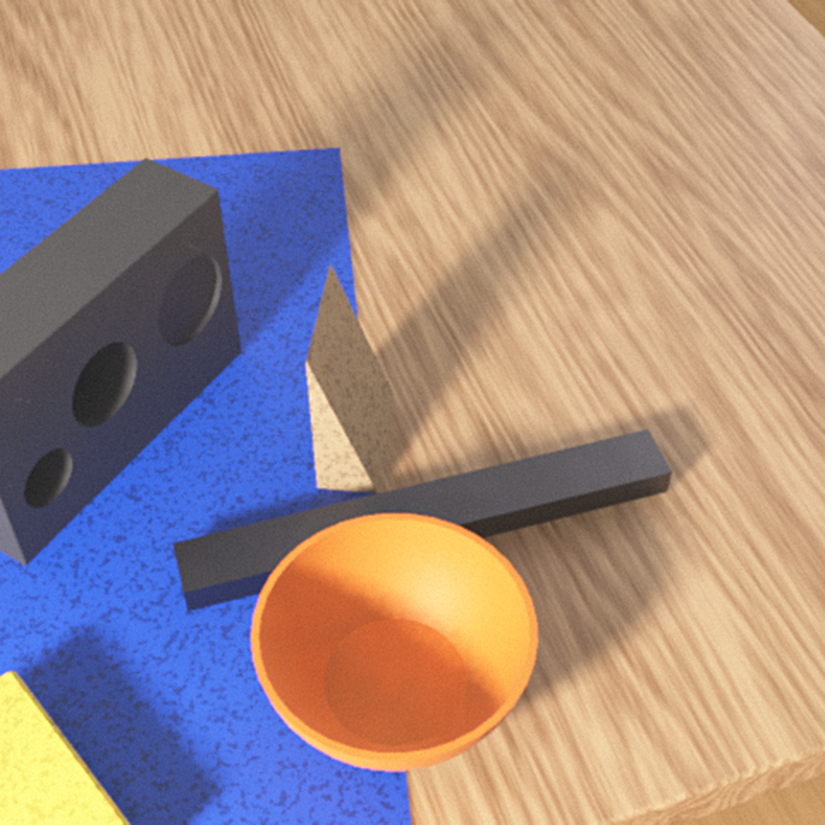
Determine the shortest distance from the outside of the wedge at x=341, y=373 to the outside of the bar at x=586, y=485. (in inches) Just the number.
0.4
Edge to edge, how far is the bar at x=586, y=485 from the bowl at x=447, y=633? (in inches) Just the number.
0.6
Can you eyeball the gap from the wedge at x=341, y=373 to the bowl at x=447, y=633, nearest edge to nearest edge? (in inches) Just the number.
1.9
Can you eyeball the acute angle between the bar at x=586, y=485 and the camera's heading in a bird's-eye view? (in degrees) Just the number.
73
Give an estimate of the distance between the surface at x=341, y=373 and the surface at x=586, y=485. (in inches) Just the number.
4.8
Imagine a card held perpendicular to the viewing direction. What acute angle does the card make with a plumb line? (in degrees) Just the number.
49
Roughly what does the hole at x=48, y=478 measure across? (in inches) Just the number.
1.1
